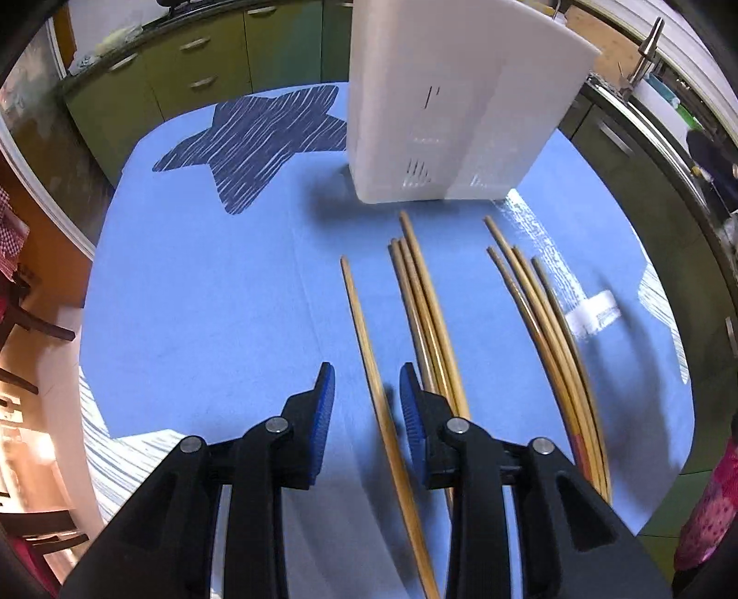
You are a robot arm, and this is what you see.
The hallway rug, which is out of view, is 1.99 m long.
**Question:** Estimate the true distance between the spot at (350, 353) and the single chopstick seen at (369, 351). (in cm)
**Answer:** 1.1

**Question:** Tell me how far into the scene the spot at (236, 159) sits, measured from the camera. (in cm)
**Answer:** 20.8

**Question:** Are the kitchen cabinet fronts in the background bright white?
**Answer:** No, they are a dark olive green.

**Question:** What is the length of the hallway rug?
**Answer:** 1.99 m

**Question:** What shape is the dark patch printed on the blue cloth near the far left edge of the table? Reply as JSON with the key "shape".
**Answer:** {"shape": "star"}

**Question:** farther from camera: the white utensil holder seen at (443, 106) than the spot at (359, 267)?
**Answer:** No.

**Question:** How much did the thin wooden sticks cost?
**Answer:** The photo doesn't show what the sticks cost, so I can't tell.

**Question:** Compute the norm of the vector from the blue tablecloth seen at (207, 300) to the white utensil holder seen at (443, 106). (in cm)
**Answer:** 17.7

